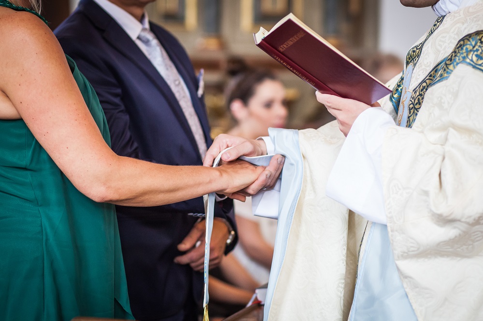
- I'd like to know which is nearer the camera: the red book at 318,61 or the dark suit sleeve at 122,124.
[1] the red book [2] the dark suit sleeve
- [1]
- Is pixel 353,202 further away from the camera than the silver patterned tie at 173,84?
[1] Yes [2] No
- [2]
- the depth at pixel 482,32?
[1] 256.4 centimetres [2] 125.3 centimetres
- [2]
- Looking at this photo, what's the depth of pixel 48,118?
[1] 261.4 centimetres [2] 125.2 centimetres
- [2]
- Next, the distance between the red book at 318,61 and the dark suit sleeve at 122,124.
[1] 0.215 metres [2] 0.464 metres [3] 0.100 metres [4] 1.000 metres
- [2]
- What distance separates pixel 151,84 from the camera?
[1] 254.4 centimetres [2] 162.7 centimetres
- [2]
